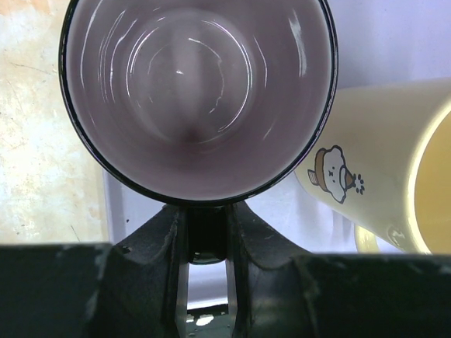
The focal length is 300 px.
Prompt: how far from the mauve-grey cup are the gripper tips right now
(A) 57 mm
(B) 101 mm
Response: A

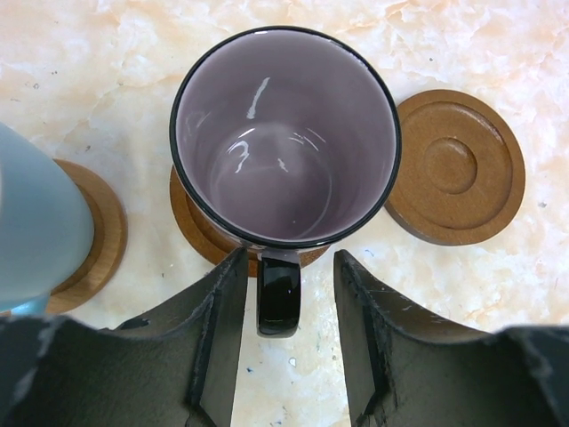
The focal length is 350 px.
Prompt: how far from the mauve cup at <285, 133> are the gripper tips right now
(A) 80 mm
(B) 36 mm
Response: A

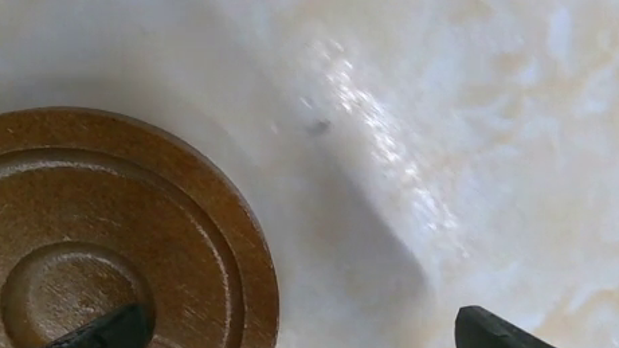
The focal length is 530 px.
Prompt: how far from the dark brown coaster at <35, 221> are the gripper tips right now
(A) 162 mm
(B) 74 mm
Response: B

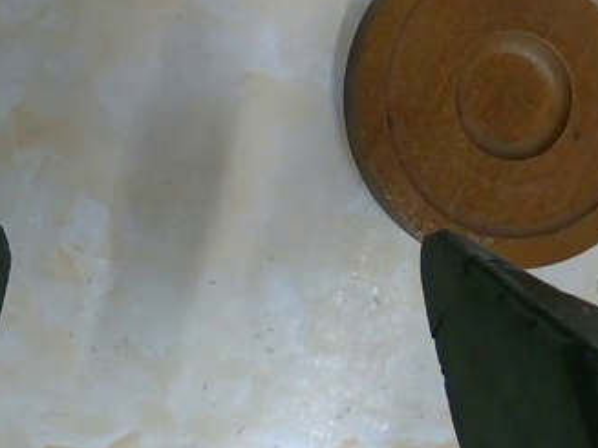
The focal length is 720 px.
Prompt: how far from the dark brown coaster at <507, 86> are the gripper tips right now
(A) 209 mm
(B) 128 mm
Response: B

